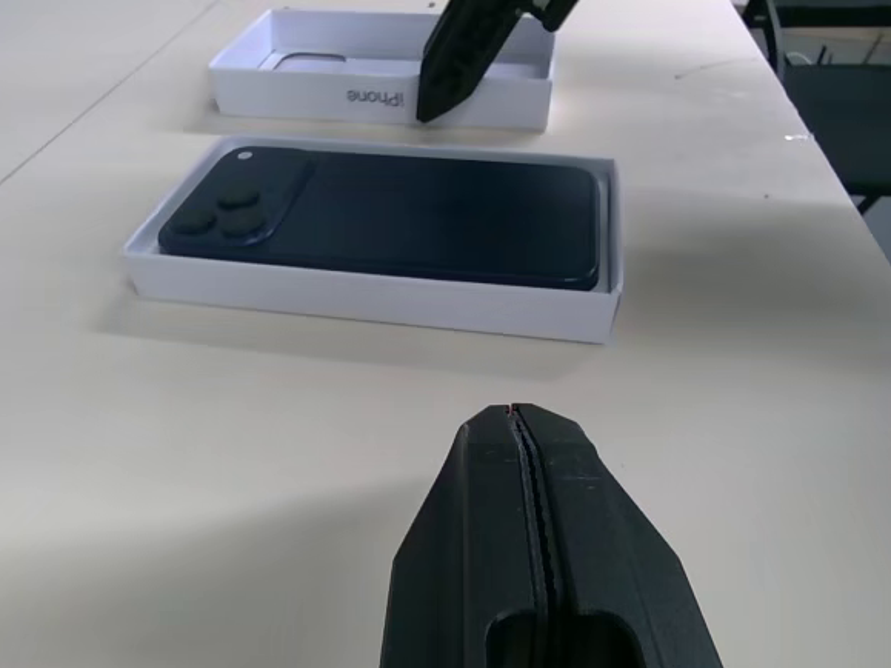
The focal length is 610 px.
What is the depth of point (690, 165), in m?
0.281
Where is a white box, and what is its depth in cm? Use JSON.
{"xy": [425, 300], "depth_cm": 19.6}
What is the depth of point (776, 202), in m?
0.261
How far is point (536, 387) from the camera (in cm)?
18.3
